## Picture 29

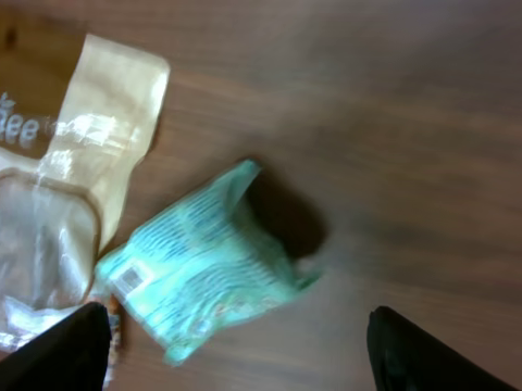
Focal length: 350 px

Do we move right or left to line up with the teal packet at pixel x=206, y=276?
Left
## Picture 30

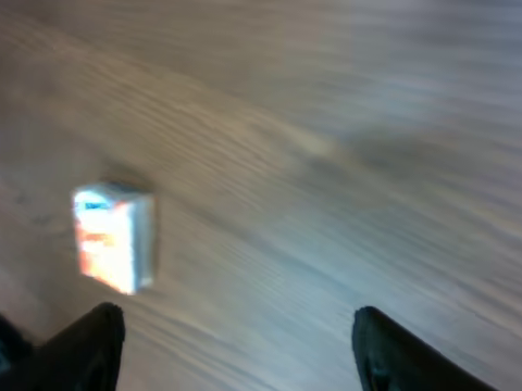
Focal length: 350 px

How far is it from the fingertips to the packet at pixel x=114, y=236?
About 170 millimetres
